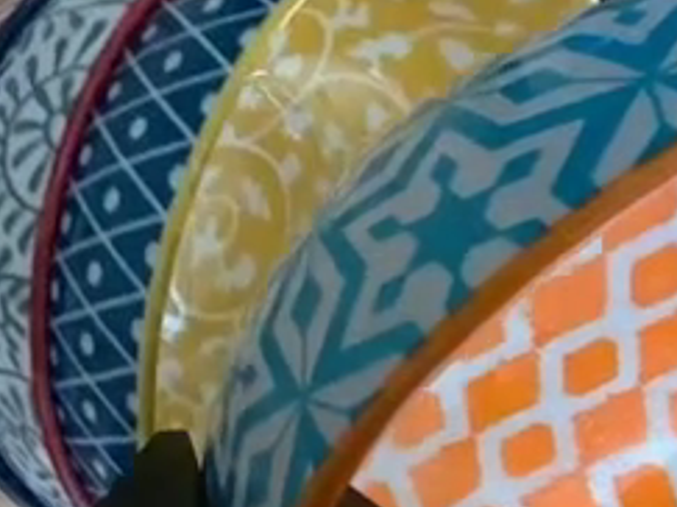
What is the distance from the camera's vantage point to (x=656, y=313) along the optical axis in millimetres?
132

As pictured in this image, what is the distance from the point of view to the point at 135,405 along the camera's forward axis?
4.63 inches

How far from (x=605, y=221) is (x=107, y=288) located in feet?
0.220

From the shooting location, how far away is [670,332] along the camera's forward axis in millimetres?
133

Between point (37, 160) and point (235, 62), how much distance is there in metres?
0.031

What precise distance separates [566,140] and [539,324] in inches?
2.04

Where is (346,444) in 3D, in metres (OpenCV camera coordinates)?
(0.000, 0.016, 0.075)

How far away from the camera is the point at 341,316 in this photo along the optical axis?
0.082 meters

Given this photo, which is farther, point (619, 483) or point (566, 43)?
point (619, 483)

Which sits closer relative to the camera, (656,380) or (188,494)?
(188,494)

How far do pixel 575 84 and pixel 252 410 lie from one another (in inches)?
1.59

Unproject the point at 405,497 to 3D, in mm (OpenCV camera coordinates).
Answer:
(9, 34, 129)

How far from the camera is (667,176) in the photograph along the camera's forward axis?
0.243 ft

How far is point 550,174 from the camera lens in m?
0.078

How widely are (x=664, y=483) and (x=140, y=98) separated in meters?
0.094

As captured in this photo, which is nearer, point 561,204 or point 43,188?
point 561,204

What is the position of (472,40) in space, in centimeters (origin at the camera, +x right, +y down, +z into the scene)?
(2.1, -3.5, 15.9)

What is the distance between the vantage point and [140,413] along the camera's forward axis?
117 millimetres

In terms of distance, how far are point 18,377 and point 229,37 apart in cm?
5.6

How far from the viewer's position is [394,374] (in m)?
0.075

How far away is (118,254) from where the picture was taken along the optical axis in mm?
117
